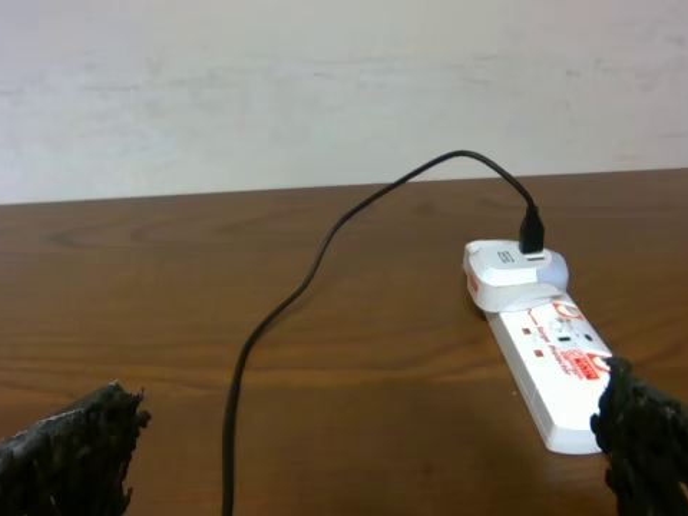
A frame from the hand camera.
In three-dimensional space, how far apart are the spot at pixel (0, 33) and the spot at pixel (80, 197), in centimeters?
20.1 cm
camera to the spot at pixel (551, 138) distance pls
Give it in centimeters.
60.0 cm
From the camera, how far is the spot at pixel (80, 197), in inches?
24.7 in
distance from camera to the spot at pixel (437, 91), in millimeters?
567 mm
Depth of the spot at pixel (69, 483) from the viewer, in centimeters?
7.3 cm
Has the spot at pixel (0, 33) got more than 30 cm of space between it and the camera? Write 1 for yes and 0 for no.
1
